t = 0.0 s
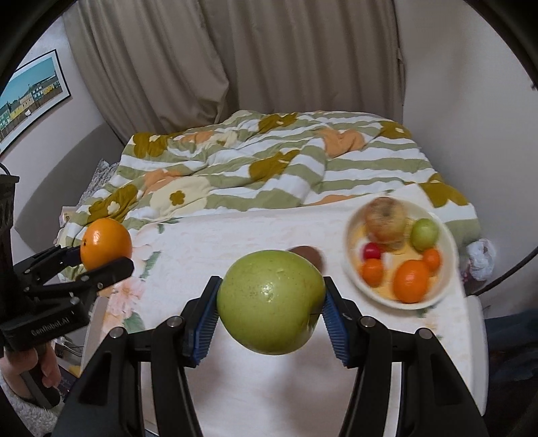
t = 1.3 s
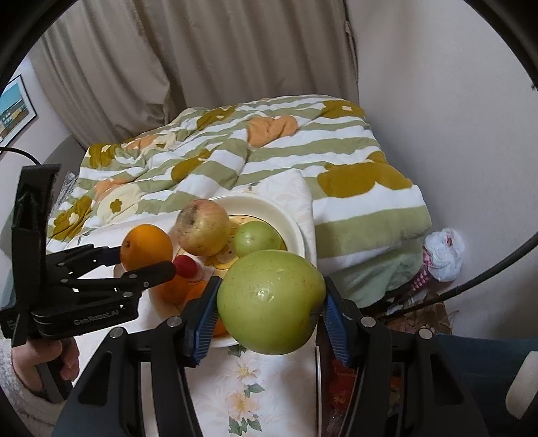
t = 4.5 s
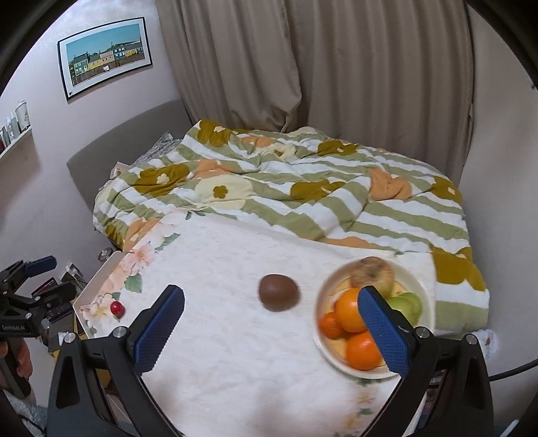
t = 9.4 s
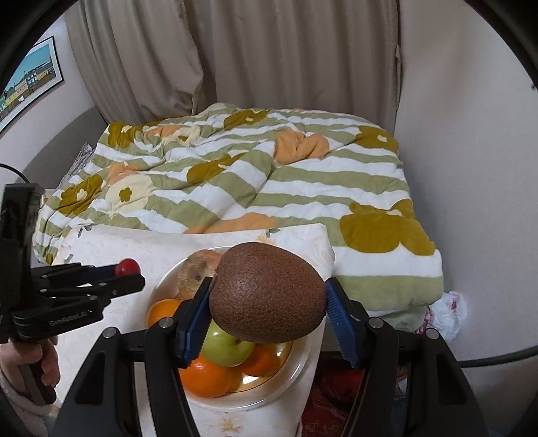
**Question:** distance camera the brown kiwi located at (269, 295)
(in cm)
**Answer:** 8.7

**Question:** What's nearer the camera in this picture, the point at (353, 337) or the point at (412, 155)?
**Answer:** point at (353, 337)

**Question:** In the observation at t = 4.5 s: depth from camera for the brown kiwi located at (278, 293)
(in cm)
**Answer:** 29.8

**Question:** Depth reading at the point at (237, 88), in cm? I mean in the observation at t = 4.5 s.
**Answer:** 118.4

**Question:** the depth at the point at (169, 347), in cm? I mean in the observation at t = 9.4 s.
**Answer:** 6.0

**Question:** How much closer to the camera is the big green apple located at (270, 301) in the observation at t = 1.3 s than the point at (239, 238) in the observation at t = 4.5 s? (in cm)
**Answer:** 35.7

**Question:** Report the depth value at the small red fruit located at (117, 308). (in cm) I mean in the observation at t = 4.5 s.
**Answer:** 31.0

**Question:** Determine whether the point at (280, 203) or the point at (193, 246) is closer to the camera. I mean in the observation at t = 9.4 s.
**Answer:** point at (193, 246)

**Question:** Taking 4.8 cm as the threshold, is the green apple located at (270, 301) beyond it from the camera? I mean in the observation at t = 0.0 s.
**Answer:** yes

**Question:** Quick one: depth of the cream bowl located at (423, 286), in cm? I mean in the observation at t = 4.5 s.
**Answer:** 25.7

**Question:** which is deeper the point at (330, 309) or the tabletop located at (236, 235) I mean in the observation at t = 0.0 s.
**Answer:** tabletop located at (236, 235)

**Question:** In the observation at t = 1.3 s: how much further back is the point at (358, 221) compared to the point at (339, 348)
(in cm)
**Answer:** 32.6

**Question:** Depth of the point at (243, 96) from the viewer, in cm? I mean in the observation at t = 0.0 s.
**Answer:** 115.3

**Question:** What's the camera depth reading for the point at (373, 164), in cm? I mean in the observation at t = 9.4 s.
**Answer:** 63.8

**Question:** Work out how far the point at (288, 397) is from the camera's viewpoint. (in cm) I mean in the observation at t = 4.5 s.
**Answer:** 21.0

